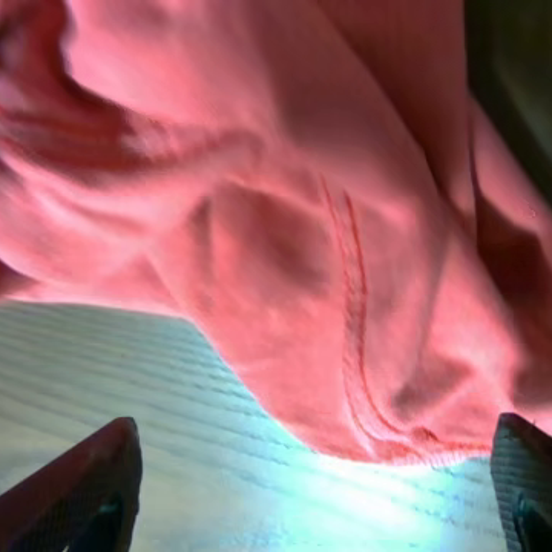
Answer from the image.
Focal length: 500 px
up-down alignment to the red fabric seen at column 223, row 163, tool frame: Up 2.0 inches.
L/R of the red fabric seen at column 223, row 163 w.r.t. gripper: Left.
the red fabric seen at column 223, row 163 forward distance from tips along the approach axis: 1.1 inches.
